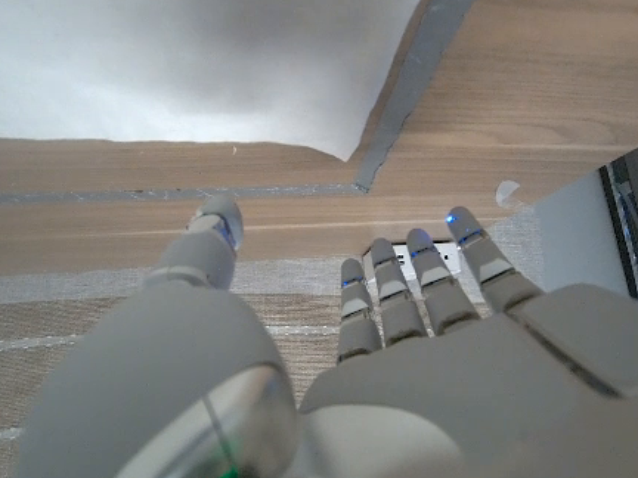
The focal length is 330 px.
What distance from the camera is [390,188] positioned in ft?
1.006

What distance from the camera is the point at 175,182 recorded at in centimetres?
26.9

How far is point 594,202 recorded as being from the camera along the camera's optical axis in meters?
1.456

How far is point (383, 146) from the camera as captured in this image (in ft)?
0.772

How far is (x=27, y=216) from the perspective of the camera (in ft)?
1.035

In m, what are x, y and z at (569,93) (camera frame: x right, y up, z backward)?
(0.149, 0.079, -0.188)

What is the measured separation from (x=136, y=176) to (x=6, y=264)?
0.355 metres

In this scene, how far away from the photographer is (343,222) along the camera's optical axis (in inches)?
15.60

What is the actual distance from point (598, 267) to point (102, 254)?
5.884 feet

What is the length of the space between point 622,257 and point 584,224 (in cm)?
21.1

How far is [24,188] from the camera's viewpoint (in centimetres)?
26.3

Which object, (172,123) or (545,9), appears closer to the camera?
(545,9)

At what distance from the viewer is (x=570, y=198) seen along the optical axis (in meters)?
1.454

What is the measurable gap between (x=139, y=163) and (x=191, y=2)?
0.138 meters

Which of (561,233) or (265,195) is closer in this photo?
(265,195)

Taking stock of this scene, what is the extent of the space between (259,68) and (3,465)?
60.2 centimetres

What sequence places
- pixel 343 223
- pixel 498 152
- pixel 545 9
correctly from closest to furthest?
pixel 545 9 → pixel 498 152 → pixel 343 223

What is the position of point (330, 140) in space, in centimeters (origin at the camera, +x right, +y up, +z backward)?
(0.8, 5.8, -21.4)

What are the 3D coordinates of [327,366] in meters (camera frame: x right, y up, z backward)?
(0.015, -0.192, -0.526)

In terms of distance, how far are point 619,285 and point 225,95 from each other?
1846 mm

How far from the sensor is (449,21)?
14.0 cm

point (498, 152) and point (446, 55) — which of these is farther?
point (498, 152)

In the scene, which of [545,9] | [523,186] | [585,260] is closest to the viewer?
[545,9]
